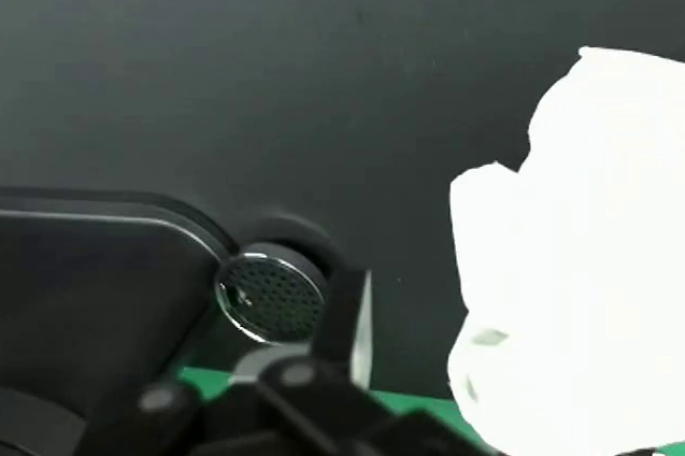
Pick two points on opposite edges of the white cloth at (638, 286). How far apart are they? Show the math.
True size: about 18.1 cm
Endpoints: (638, 448), (640, 53)
Apparent size = sqrt((640 - 638)^2 + (448 - 53)^2) = 395 px
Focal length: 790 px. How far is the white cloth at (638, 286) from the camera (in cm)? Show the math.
Distance = focal length * true size / apparent size = 790 * 18.1 / 395 = 36.2 cm
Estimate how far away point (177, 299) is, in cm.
56.9
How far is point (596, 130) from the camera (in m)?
0.334
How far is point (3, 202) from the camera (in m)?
0.641
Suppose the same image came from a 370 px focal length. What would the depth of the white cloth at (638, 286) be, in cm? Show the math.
Distance = focal length * true size / apparent size = 370 * 18.1 / 395 = 17.0 cm
